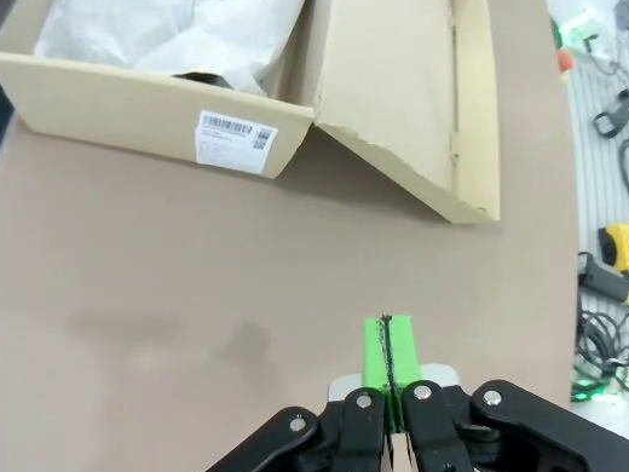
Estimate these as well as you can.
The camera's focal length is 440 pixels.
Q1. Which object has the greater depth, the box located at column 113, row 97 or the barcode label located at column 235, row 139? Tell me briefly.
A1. The farther one is the barcode label.

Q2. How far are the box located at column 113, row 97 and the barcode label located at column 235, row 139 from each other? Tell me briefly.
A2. My estimate is 8.4 centimeters.

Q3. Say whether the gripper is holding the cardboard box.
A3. No, it isn't.

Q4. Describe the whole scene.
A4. An open cardboard box with white wrapping paper inside sits on a plain tan surface, with a printed label on its side. A black gripper with bright green fingertips reaches in from the bottom. Along the right edge, dark cables and yellow and black items lie on a pale ridged surface.

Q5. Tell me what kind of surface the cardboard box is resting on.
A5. It rests on a plain, tan tabletop.

